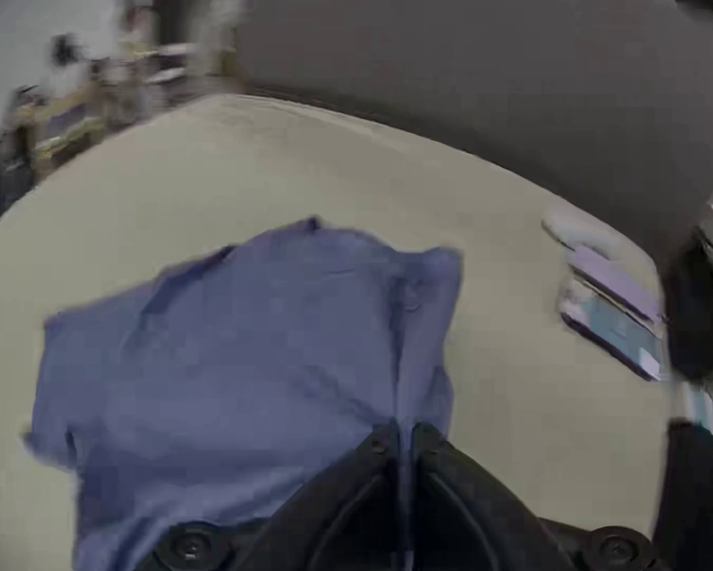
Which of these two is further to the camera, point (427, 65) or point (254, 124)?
point (254, 124)

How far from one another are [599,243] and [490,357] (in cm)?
30.7

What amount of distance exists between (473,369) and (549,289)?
16.0 cm

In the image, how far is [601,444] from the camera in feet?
0.578

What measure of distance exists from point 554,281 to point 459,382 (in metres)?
0.198

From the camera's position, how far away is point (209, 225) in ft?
1.183

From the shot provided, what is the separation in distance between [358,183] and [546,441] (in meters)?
0.401

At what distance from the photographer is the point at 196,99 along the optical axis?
863 millimetres

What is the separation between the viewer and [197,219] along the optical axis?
1.211ft

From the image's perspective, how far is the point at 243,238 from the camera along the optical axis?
0.343 meters

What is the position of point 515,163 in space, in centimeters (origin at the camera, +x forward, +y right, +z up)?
(50.2, 30.1, 24.5)

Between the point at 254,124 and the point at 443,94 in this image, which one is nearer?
the point at 443,94

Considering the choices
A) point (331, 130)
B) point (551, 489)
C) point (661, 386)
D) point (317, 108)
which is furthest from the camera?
point (317, 108)

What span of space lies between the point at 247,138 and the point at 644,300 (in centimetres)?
74.4

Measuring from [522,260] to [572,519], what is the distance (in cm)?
29.7

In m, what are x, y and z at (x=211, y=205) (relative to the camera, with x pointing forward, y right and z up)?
(0.392, -0.208, 0.113)

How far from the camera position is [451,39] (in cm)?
42.2

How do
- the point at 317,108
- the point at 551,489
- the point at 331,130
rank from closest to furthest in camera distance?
1. the point at 551,489
2. the point at 331,130
3. the point at 317,108

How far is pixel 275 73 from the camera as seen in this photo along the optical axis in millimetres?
729

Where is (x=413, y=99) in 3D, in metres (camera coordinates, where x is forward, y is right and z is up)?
(0.553, 0.107, 0.395)

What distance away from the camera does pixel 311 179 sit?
1.436 ft

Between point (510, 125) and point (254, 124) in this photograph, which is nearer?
point (510, 125)

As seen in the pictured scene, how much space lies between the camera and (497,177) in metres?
0.486
